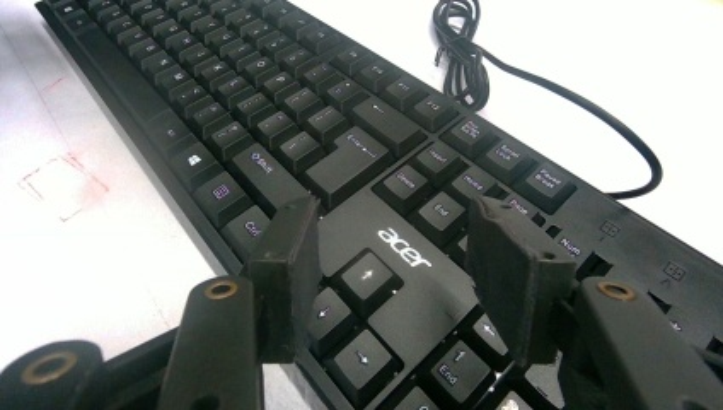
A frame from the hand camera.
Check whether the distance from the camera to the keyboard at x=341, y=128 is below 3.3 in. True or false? false
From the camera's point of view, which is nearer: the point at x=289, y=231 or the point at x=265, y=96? The point at x=289, y=231 sits closer.
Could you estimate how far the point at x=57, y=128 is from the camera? Around 8.1 in.
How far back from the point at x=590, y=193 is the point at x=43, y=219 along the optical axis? Estimated 1.0 in.
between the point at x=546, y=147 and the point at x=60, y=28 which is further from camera I think the point at x=60, y=28.
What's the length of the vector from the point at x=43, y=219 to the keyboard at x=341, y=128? My estimate is 5.6 in.
